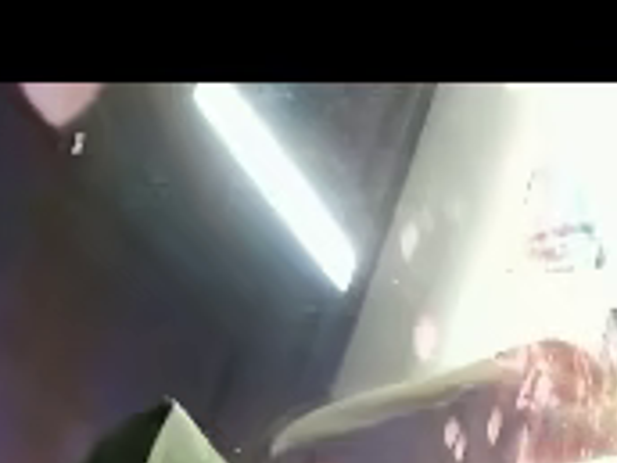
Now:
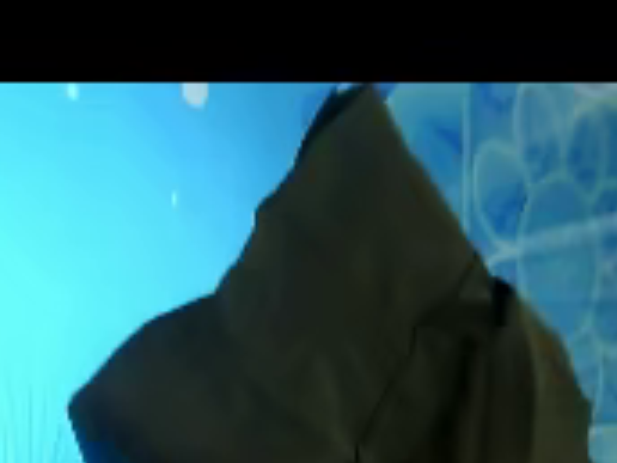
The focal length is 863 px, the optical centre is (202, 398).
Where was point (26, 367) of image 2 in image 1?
out of view
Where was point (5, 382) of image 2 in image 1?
out of view
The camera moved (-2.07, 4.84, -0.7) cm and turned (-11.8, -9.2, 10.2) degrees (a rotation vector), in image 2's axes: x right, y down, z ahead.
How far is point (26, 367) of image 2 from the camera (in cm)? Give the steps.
Match in image 1: out of view, so can't triangulate
Depth by eye ≈ 21.7 cm
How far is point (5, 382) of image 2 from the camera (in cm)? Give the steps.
Match in image 1: out of view, so can't triangulate
Depth by eye ≈ 21.3 cm
